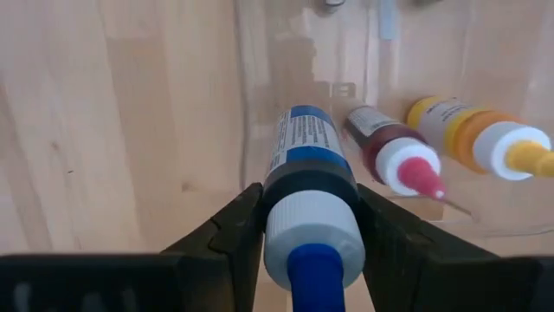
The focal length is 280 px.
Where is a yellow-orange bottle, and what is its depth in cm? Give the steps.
Pixel: (481, 135)
Edges: (474, 170), (490, 109)
Span in the image = √((490 - 474)² + (170 - 109)²) = 63 px
Actual span ≈ 3.4 cm
Depth = focal length · actual span / span in the image = 280 · 3.4 / 63 = 15.1 cm
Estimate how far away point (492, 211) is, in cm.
25.2
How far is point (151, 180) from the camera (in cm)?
25.6
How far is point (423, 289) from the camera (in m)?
0.061
